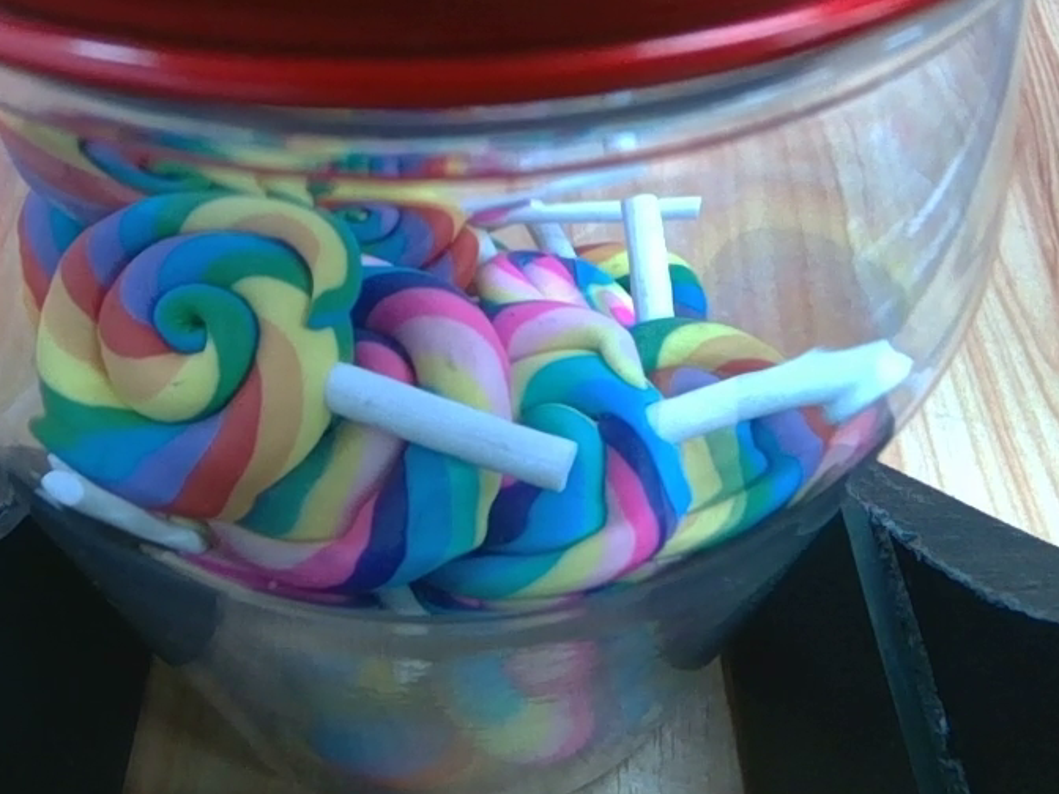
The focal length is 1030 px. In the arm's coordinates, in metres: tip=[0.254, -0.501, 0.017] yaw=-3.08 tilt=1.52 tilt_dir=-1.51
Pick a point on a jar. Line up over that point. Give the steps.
Jar: pixel (467, 495)
Going straight down, the gripper lands at: (445, 420)
Gap right in the image ≈ 0.004 m
Gap up in the image ≈ -0.044 m
Image right, in the arm's axes = (cos(yaw), sin(yaw)) = (cos(-3.08), sin(-3.08)) = (-0.998, -0.062)
Image up, in the arm's axes = (-sin(yaw), cos(yaw)) = (0.062, -0.998)
Move = gap right · image right + gap up · image up = 0.004 · (-0.998, -0.062) + (-0.044) · (0.062, -0.998) = (-0.007, 0.044) m
Target = tip + move = (0.254, -0.501) + (-0.007, 0.044) = (0.247, -0.457) m
Length of the move = √((-0.007)² + 0.044²) = 0.045 m
Already lined up (within 0.02 m)? 0.045 ≥ 0.02, so no
